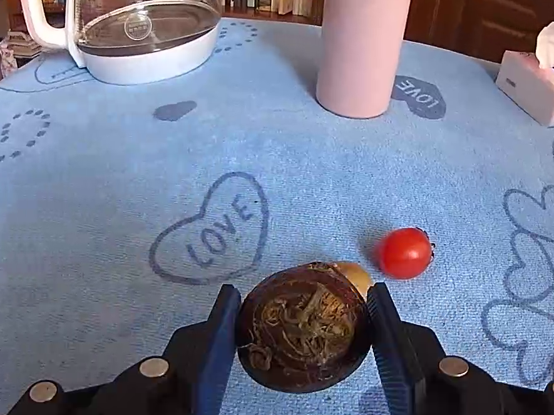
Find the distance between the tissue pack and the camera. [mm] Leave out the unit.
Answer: 312
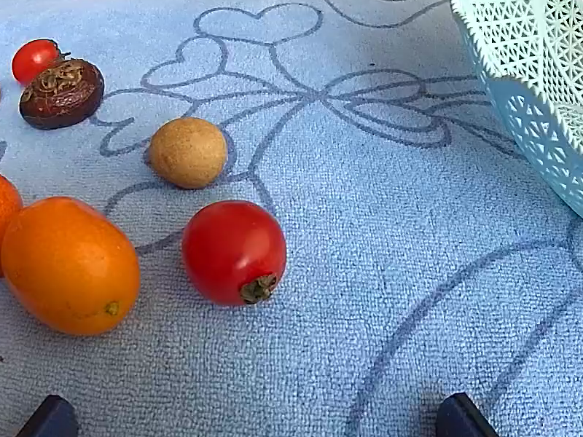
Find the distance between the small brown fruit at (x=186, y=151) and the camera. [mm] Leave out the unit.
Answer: 143
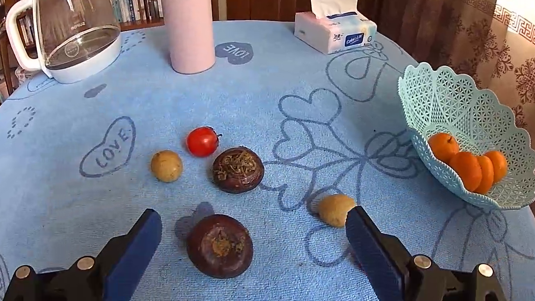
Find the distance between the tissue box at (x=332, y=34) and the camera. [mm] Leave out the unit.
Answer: 349
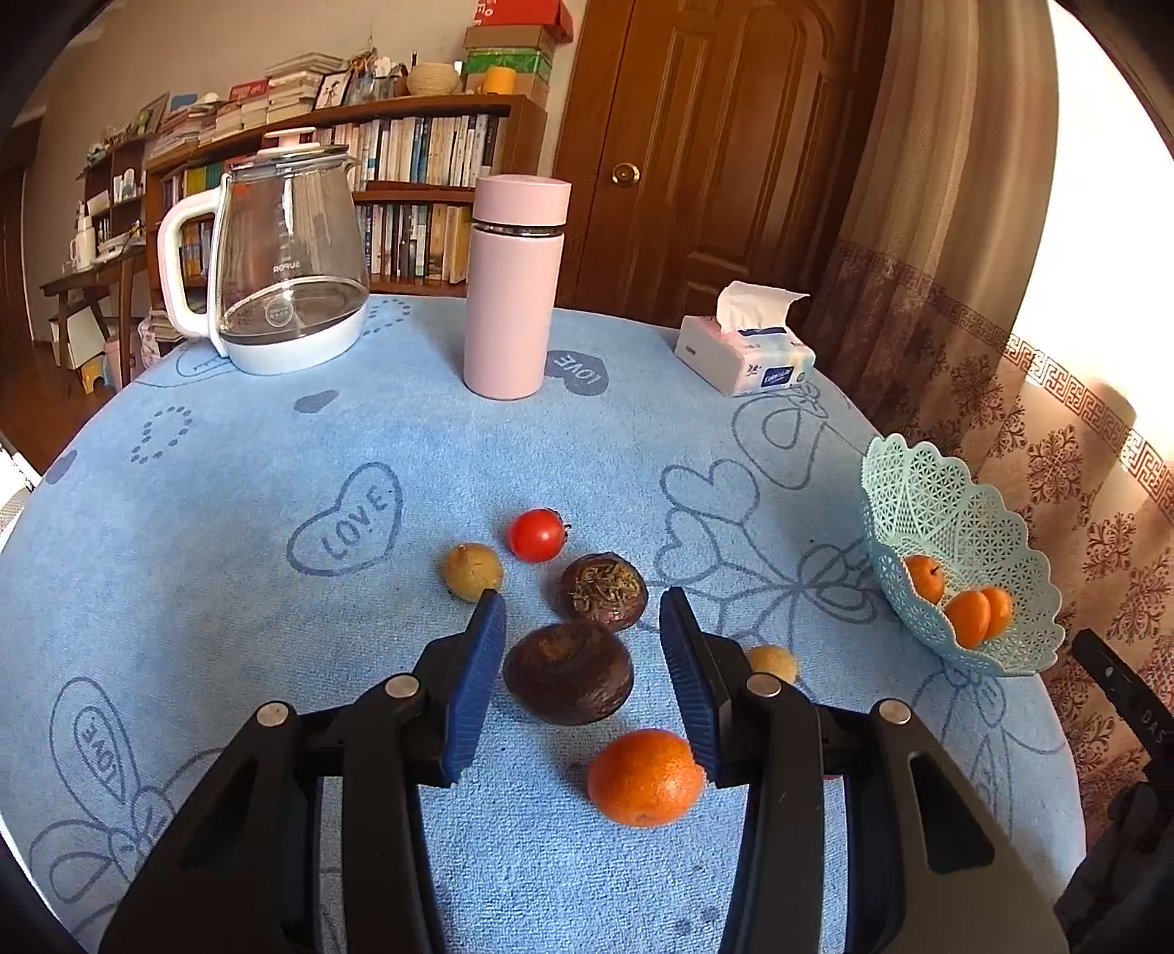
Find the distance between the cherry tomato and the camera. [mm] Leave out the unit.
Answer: 210
